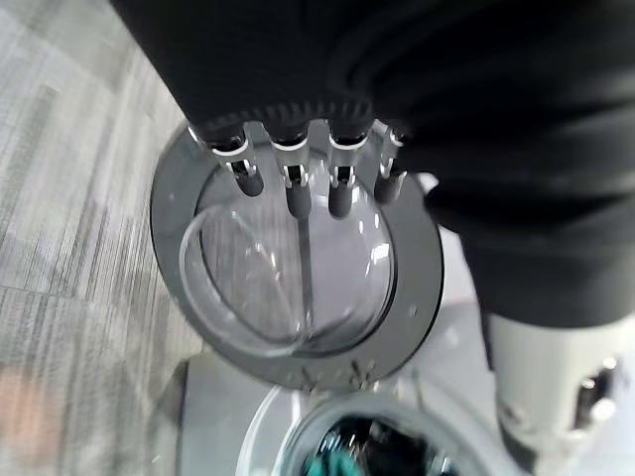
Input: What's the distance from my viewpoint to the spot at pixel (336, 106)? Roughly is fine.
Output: 3 inches
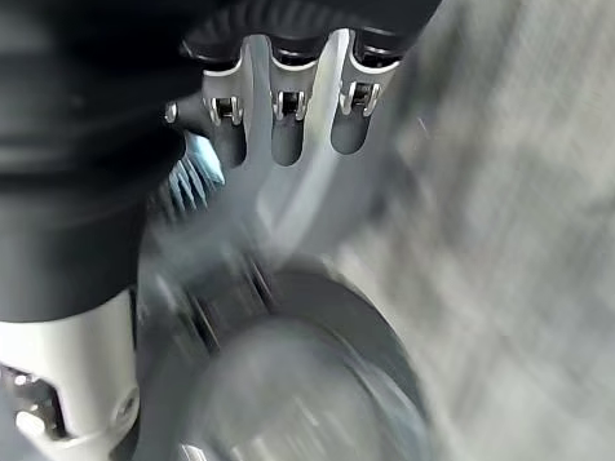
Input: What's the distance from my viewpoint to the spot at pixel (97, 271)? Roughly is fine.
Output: 3 inches
